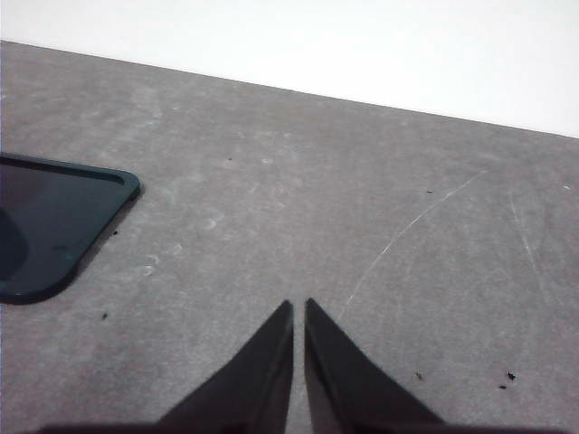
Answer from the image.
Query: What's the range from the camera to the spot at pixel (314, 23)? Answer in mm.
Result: About 636 millimeters
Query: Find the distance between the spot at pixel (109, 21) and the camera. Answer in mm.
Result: About 658 millimeters
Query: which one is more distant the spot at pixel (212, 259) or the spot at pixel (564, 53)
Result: The spot at pixel (564, 53)
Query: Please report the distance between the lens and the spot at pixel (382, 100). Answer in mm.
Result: About 691 millimeters
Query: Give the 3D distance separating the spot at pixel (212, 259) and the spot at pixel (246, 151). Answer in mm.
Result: About 198 millimeters
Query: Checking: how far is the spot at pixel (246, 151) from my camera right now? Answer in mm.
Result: About 475 millimeters
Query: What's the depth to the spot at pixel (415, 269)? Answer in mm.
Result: About 339 millimeters
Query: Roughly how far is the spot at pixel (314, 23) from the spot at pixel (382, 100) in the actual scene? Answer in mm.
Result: About 167 millimeters
